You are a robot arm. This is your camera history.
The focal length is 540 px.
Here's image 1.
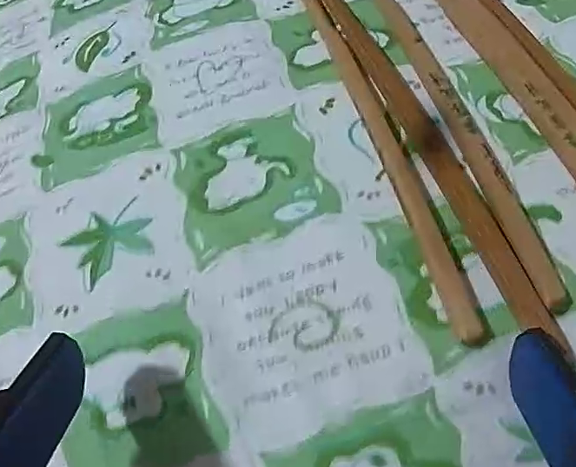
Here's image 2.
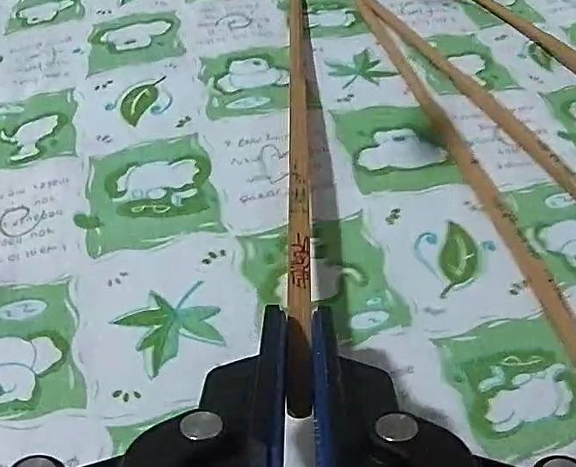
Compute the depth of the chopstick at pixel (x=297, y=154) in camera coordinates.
Depth: 0.178 meters.
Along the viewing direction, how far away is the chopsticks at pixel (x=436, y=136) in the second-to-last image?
The chopsticks at pixel (x=436, y=136) in the second-to-last image sits about 0.149 meters away.
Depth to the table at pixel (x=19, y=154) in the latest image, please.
About 0.186 meters.
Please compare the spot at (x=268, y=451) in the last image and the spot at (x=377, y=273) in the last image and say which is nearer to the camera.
Looks like the spot at (x=268, y=451) in the last image.
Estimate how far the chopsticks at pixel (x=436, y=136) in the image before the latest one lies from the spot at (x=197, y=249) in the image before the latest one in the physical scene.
Roughly 0.075 meters in a straight line.
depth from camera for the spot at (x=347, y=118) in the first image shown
The camera is 0.160 meters from the spot at (x=347, y=118) in the first image shown.
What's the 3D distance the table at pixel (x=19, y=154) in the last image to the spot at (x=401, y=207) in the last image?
They're about 0.143 meters apart.
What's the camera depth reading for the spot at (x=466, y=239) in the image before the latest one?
The depth is 0.132 meters.
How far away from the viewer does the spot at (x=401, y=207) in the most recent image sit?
It's roughly 0.176 meters from the lens.
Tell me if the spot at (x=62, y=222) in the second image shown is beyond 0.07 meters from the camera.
yes
